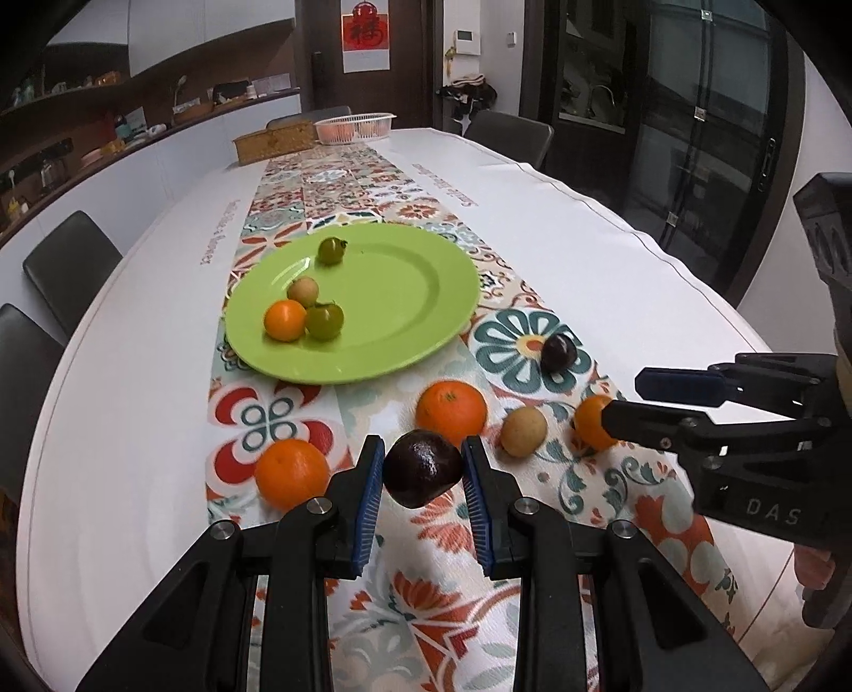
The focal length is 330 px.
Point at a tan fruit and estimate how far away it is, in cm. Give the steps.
Pixel: (523, 430)
Edges: (503, 451), (541, 413)
Apparent span = sqrt((541 - 503)^2 + (451 - 413)^2) = 54 px
True span ≈ 3.0 cm
Distance = focal length * true span / apparent span = 330 * 3.0 / 54 = 18.3 cm
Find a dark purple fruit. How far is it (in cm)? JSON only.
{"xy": [422, 469], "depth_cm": 10.6}
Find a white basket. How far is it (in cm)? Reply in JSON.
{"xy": [353, 128], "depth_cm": 78.0}
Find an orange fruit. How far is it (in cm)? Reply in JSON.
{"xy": [285, 320], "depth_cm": 21.8}
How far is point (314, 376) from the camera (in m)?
0.196
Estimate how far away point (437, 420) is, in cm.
16.8
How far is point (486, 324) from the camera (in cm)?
25.6
